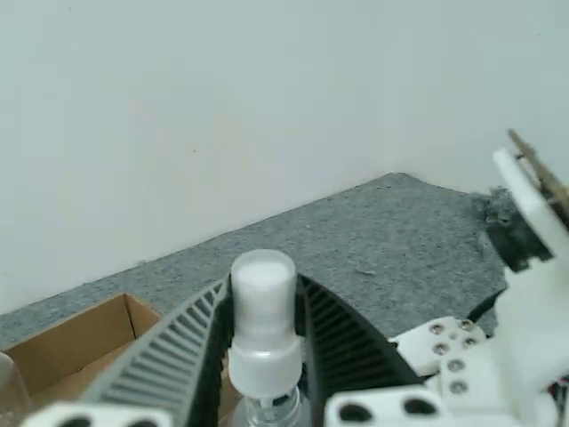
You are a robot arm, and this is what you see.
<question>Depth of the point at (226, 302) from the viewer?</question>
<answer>I'd estimate 4.6 inches.</answer>
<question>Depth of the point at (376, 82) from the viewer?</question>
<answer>I'd estimate 28.1 inches.</answer>
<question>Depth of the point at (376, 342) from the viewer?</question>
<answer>I'd estimate 3.7 inches.</answer>
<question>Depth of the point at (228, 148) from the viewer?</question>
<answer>I'd estimate 22.2 inches.</answer>
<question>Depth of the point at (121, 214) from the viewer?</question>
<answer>I'd estimate 19.5 inches.</answer>
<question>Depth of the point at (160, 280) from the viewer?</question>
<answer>I'd estimate 19.1 inches.</answer>
